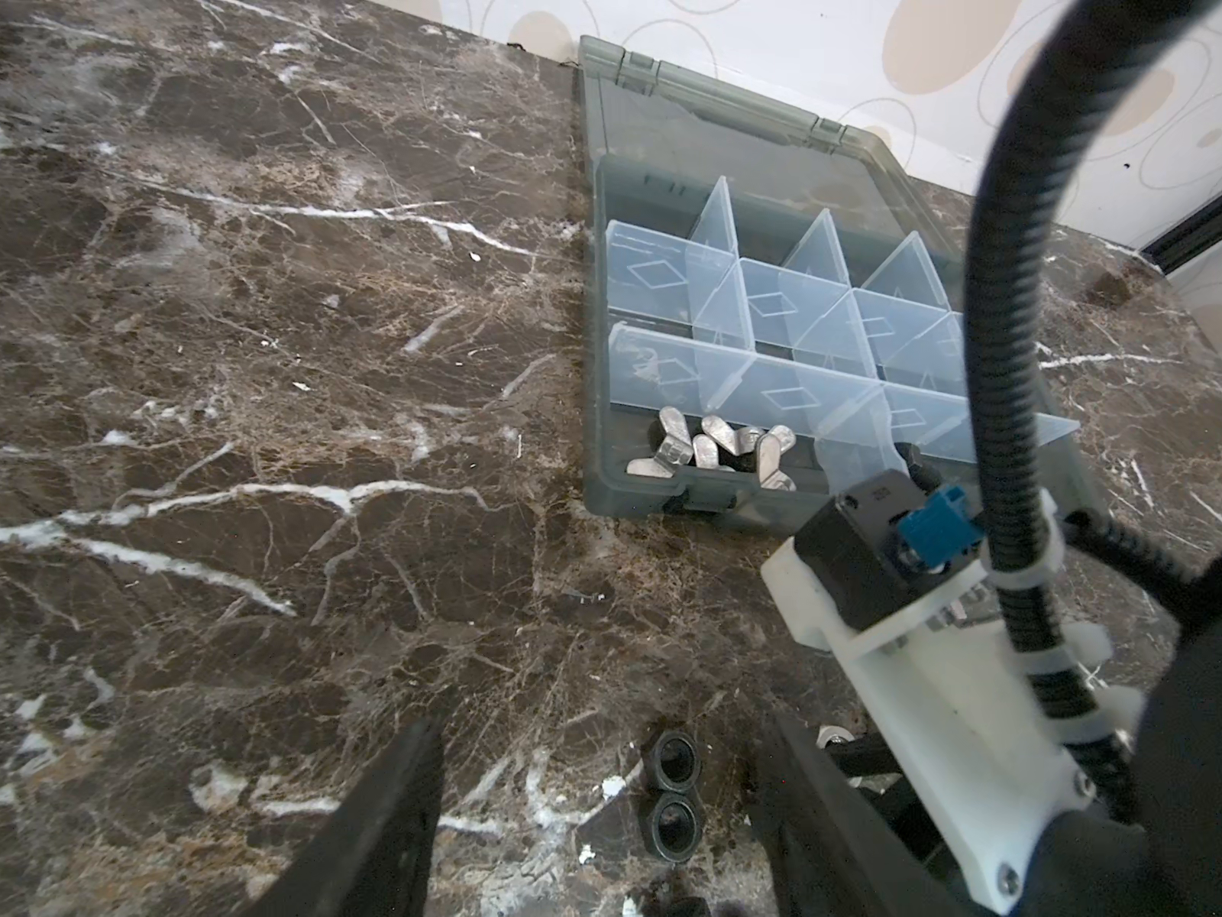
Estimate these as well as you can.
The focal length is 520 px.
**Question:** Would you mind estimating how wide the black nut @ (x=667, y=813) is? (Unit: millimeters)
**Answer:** 24mm

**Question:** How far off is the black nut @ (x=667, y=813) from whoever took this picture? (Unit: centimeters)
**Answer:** 20cm

